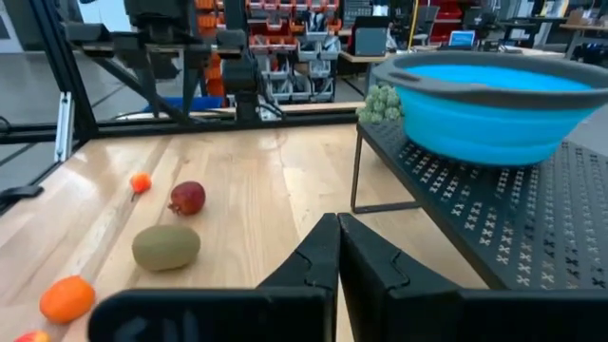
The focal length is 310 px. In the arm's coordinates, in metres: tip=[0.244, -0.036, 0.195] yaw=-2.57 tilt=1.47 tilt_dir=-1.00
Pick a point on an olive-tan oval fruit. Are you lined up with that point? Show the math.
Olive-tan oval fruit: at (165, 247)
Spot straight below the gripper: below the picture
Error right in the picture ≈ -0.165 m
Error up in the picture ≈ 0.174 m
Picture right, in the arm's axes = (cos(yaw), sin(yaw)) = (cos(-2.57), sin(-2.57)) = (-0.841, -0.541)
Picture up, in the arm's axes = (-sin(yaw), cos(yaw)) = (0.541, -0.841)
Move = error right × picture right + error up × picture up = -0.165 × (-0.841, -0.541) + 0.174 × (0.541, -0.841) = (0.233, -0.057) m
Target = tip + move = (0.244, -0.036) + (0.233, -0.057) = (0.477, -0.093) m
Distance to move = √(0.233² + (-0.057)²) = 0.240 m
Lined up (within 0.02 m)? 0.240 ≥ 0.02, so no
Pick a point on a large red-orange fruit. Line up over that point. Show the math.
Large red-orange fruit: at (188, 196)
Spot straight below the gripper: below the picture
Error right in the picture ≈ -0.176 m
Error up in the picture ≈ 0.282 m
Picture right, in the arm's axes = (cos(yaw), sin(yaw)) = (cos(-2.57), sin(-2.57)) = (-0.841, -0.541)
Picture up, in the arm's axes = (-sin(yaw), cos(yaw)) = (0.541, -0.841)
Move = error right × picture right + error up × picture up = -0.176 × (-0.841, -0.541) + 0.282 × (0.541, -0.841) = (0.301, -0.142) m
Target = tip + move = (0.244, -0.036) + (0.301, -0.142) = (0.545, -0.178) m
Distance to move = √(0.301² + (-0.142)²) = 0.333 m
Lined up before the move (within 0.02 m)? 0.333 ≥ 0.02, so no
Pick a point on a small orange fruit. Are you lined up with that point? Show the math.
Small orange fruit: at (68, 298)
Spot straight below the gripper: below the picture
Error right in the picture ≈ -0.237 m
Error up in the picture ≈ 0.116 m
Picture right, in the arm's axes = (cos(yaw), sin(yaw)) = (cos(-2.57), sin(-2.57)) = (-0.841, -0.541)
Picture up, in the arm's axes = (-sin(yaw), cos(yaw)) = (0.541, -0.841)
Move = error right × picture right + error up × picture up = -0.237 × (-0.841, -0.541) + 0.116 × (0.541, -0.841) = (0.262, 0.031) m
Target = tip + move = (0.244, -0.036) + (0.262, 0.031) = (0.506, -0.005) m
Distance to move = √(0.262² + 0.031²) = 0.264 m
Lined up (within 0.02 m)? 0.264 ≥ 0.02, so no
